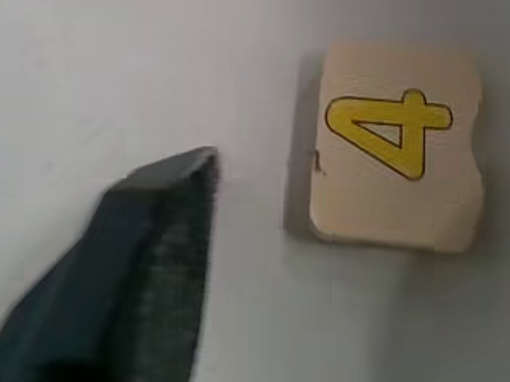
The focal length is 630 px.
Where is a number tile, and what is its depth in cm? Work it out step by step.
Position in the image: (393, 174)
Endpoints: (316, 142), (472, 152)
Apparent size = sqrt((472 - 316)^2 + (152 - 142)^2) = 156 px
True size ≈ 2.6 cm
Distance from the camera = focal length * true size / apparent size = 630 * 2.6 / 156 = 10.5 cm
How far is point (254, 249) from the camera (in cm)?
9.9
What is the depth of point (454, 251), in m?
0.099
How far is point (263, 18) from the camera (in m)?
0.118
